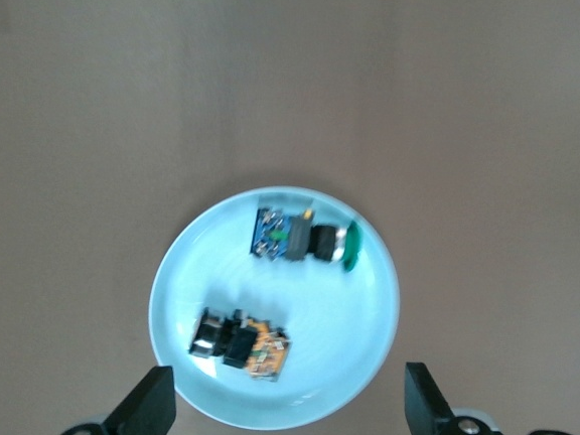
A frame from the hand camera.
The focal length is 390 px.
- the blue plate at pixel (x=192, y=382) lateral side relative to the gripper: left
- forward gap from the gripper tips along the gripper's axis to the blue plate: 12.2 centimetres
